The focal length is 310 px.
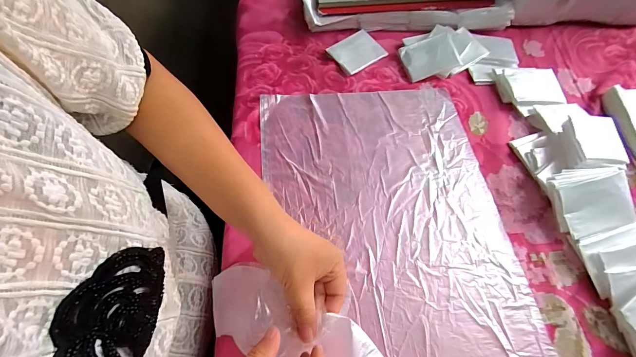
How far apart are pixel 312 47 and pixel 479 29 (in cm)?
28.9

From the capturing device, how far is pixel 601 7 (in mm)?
527

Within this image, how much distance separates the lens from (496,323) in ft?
1.087

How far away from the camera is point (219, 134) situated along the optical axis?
0.308 m

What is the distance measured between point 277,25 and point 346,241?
1.321 ft

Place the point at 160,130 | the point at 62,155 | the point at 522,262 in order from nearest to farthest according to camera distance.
the point at 62,155
the point at 160,130
the point at 522,262

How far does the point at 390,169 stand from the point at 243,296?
0.240 meters

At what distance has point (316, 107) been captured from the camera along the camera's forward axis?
45.9cm

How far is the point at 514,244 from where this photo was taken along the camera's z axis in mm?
371

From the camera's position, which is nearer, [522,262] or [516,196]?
[522,262]

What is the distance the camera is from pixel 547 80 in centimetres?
46.3

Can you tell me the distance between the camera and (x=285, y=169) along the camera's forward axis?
16.16 inches

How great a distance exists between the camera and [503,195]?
1.312ft

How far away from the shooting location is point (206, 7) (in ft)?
5.416

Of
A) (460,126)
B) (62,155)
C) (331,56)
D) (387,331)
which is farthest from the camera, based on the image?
(331,56)

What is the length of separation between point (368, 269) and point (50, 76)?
0.324 m

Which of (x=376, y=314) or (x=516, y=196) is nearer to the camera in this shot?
(x=376, y=314)

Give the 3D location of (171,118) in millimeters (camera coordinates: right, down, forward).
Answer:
(-138, -56, 288)

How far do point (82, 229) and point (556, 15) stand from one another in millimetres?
725

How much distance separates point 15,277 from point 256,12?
0.542 meters

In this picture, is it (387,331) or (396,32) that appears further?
(396,32)

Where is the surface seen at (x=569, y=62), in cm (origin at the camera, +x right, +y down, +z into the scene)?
(42.3, -19.5, 51.9)

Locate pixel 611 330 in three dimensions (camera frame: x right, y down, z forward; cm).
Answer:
(31.4, 16.3, 32.9)
